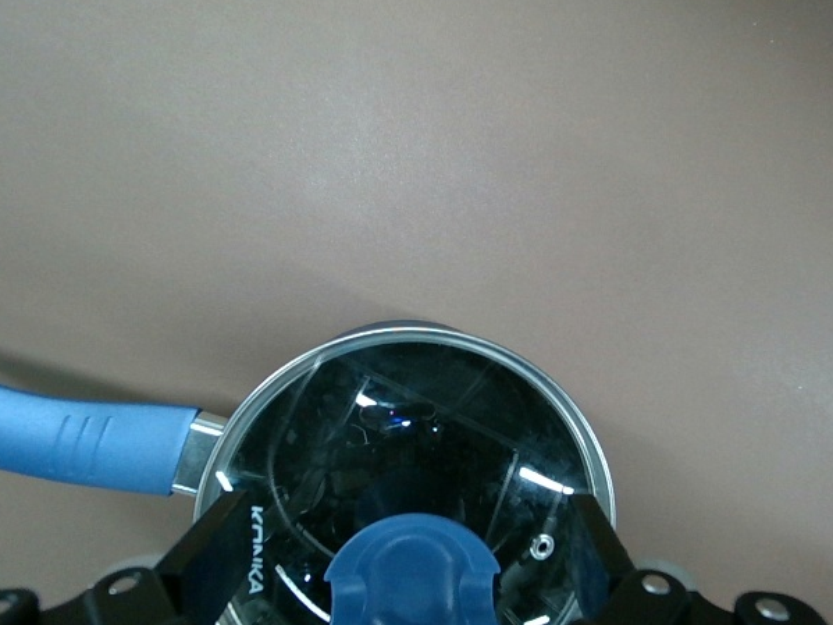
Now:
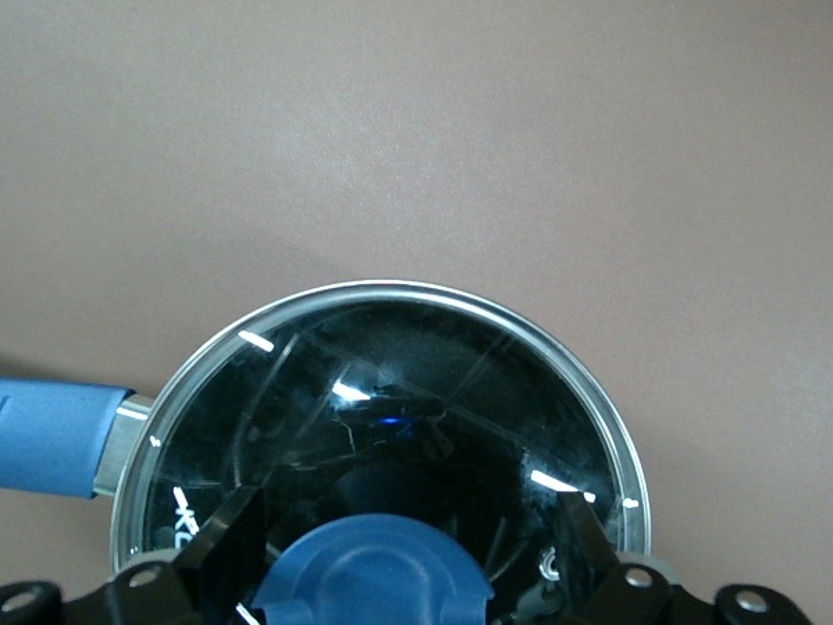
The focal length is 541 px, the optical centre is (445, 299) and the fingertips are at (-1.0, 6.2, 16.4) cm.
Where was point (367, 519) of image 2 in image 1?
[405, 517]
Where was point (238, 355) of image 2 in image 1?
[290, 385]
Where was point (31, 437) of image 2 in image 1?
[127, 449]
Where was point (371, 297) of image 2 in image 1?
[397, 339]
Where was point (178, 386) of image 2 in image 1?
[246, 410]
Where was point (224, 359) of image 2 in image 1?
[281, 389]
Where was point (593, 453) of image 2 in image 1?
[573, 461]
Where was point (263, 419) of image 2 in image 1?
[302, 427]
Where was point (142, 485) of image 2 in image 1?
[217, 484]
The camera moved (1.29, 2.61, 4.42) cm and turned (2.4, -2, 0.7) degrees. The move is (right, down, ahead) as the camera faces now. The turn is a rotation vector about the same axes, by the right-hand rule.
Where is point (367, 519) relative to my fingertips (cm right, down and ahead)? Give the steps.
Same point in image 1: (405, 517)
Lens distortion: small
Corrected for the turn = (405, 517) rotated by (-2.4, 2, -0.7) degrees = (426, 544)
Disparity in x = 426 - 367 = 59 px
Pixels from centre = 426 - 445 = -19 px
Depth = (focal length * move right - pixels from centre * move ahead) / disparity = (541 * 1.29 - (-19) * 4.42) / 59 = (697.89 - (-83.98)) / 59 = 781.87 / 59 = 13.3 cm
Right of the camera = (x - centre x) * depth / focal length = (367 - 445) * 13.3 / 541 = -1.9 cm
Down from the camera = (y - centre y) * depth / focal length = (519 - 299) * 13.3 / 541 = 5.4 cm
From the fingertips = (right, down, depth) - fingertips = (-1.9, 5.4, 13.3) - (-1.0, 6.2, 16.4) = (-0.9, -0.8, -3.1) cm
Between the fingers? maybe
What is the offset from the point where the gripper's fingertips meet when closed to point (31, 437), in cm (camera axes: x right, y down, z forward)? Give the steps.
Same point in image 1: (127, 449)
Lens distortion: small
Corrected for the turn = (127, 449) rotated by (-2.4, 2, -0.7) degrees = (150, 474)
Disparity in x = 150 - 31 = 119 px
Pixels from centre = 150 - 445 = -295 px
Depth = (focal length * move right - pixels from centre * move ahead) / disparity = (541 * 1.29 - (-295) * 4.42) / 119 = (697.89 - (-1303.9)) / 119 = 2001.79 / 119 = 16.8 cm
Right of the camera = (x - centre x) * depth / focal length = (31 - 445) * 16.8 / 541 = -12.9 cm
Down from the camera = (y - centre y) * depth / focal length = (437 - 299) * 16.8 / 541 = 4.3 cm
From the fingertips = (right, down, depth) - fingertips = (-12.9, 4.3, 16.8) - (-1.0, 6.2, 16.4) = (-11.9, -1.9, 0.4) cm
Between the fingers? no
